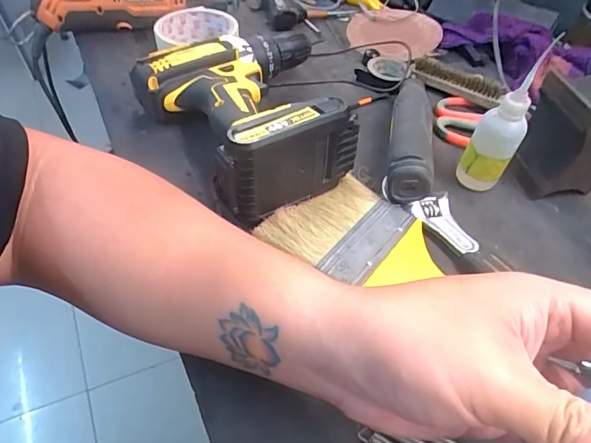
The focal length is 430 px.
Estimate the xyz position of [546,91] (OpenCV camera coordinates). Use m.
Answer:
(0.210, -0.108, 0.371)

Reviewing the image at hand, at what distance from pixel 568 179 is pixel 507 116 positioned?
8.7 centimetres

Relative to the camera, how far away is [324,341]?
0.643 feet

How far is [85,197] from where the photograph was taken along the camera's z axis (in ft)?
0.86

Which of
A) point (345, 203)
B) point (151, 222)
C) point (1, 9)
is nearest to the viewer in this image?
point (151, 222)

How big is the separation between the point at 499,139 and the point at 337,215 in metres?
0.15

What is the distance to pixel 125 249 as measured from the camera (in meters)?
0.24

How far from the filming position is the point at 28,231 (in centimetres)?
26.7

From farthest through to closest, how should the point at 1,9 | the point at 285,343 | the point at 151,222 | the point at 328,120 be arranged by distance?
the point at 1,9 → the point at 328,120 → the point at 151,222 → the point at 285,343

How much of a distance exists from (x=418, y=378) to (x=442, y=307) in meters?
0.03

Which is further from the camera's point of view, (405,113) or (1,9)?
(1,9)

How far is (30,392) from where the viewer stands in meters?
0.95

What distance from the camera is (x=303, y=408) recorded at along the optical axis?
0.26 m

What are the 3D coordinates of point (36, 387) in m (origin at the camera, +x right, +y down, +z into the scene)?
(-0.597, 0.382, 0.958)

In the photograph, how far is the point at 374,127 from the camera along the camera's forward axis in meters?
0.45

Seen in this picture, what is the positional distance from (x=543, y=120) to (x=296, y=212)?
8.94 inches

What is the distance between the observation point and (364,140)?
43.2cm

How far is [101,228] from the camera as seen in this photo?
25.1 centimetres

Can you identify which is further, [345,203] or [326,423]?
[345,203]

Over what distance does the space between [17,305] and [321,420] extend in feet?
3.39

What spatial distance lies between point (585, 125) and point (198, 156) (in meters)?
0.32

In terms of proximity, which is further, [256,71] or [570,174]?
[256,71]

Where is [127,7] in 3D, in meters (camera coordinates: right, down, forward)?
(-0.199, -0.252, 0.509)
